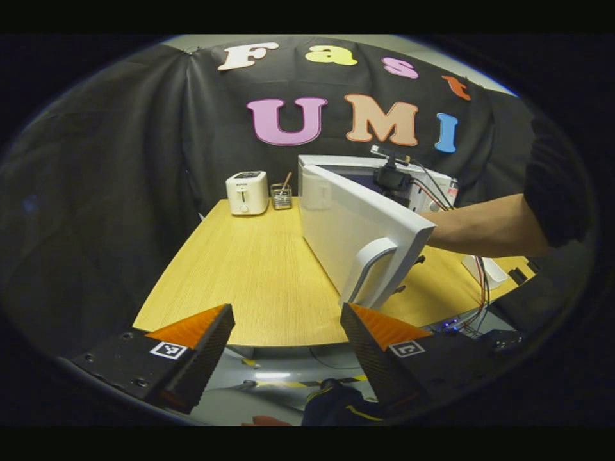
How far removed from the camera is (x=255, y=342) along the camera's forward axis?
0.26 metres

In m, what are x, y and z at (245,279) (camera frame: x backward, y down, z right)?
(-0.390, 0.113, -0.124)

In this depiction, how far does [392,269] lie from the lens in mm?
197

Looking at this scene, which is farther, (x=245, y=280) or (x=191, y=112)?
(x=191, y=112)

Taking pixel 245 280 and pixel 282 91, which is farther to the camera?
pixel 282 91

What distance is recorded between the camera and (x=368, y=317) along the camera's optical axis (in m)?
0.11

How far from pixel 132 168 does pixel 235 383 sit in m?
1.10

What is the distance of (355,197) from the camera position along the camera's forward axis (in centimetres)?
25.6

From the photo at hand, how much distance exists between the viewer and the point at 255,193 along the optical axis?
63.5 cm

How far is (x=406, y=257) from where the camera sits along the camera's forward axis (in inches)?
7.12

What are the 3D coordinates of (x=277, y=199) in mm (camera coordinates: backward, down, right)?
(-751, -133, -112)

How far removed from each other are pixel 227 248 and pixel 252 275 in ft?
0.45

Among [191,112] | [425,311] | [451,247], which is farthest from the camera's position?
[191,112]

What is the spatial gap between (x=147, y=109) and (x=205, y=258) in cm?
63.0

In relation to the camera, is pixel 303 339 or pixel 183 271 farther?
pixel 183 271

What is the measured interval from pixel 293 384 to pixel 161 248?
90.4 cm

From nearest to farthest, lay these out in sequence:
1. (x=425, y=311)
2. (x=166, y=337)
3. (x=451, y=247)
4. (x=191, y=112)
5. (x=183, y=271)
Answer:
(x=166, y=337) < (x=451, y=247) < (x=425, y=311) < (x=183, y=271) < (x=191, y=112)

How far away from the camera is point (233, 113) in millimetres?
647

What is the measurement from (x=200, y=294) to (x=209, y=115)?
756 millimetres

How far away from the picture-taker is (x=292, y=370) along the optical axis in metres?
0.77

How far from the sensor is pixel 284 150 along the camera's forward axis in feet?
2.53

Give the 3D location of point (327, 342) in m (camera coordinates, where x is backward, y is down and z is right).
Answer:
(-0.265, 0.191, 0.034)

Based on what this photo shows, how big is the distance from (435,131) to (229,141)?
94.0 cm
